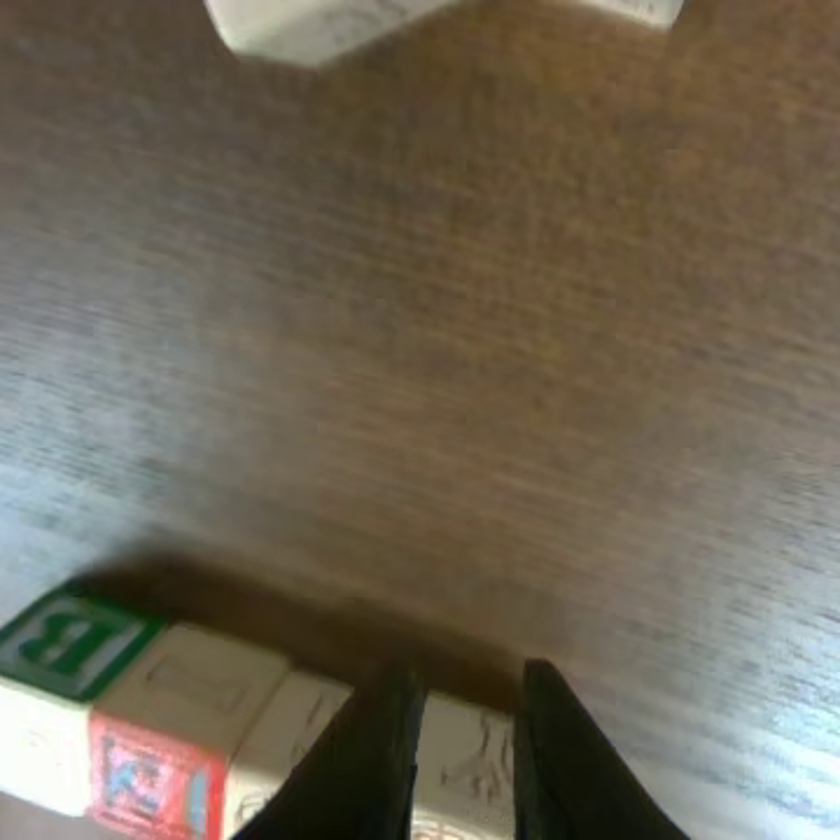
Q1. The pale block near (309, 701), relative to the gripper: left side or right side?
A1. Left

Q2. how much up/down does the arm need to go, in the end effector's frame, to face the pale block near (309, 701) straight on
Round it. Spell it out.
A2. Five centimetres down

